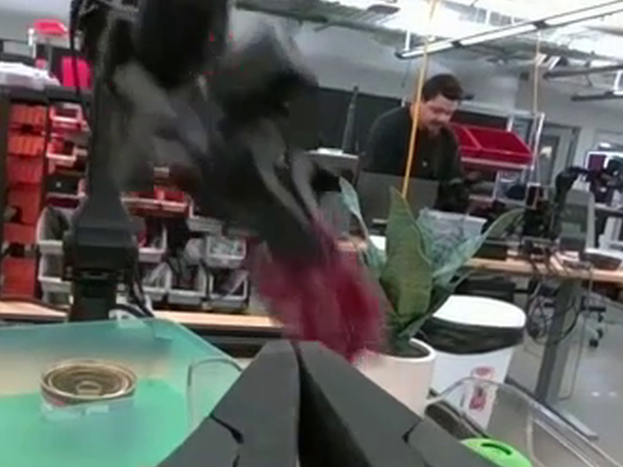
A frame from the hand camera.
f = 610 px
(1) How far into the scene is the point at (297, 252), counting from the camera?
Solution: About 34.9 centimeters.
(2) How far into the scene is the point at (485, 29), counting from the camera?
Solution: About 526.2 centimeters.
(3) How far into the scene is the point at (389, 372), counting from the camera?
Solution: About 61.1 centimeters.
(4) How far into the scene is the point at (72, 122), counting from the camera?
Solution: About 213.9 centimeters.
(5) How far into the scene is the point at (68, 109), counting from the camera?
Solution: About 220.2 centimeters.
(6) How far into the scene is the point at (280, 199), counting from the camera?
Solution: About 35.3 centimeters.
